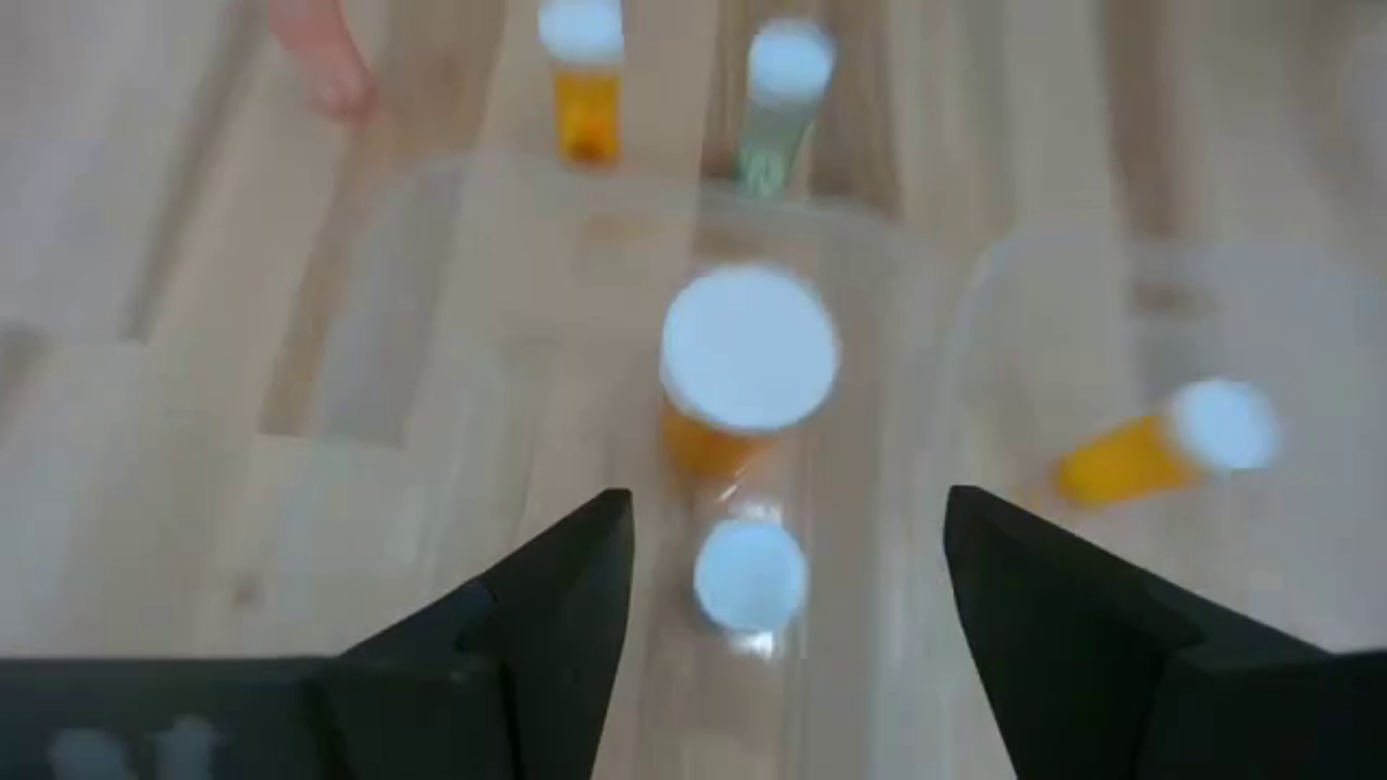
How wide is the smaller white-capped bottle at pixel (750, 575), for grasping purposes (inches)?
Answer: About 1.0in, judging by the image.
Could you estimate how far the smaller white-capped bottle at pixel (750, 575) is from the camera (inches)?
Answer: About 6.3in.
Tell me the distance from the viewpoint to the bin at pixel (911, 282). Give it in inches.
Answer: About 10.5in from the camera.
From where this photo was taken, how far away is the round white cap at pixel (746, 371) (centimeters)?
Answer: Estimated at 17.0cm.
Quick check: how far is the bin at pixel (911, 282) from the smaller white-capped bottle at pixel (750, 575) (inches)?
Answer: They're about 6.1in apart.
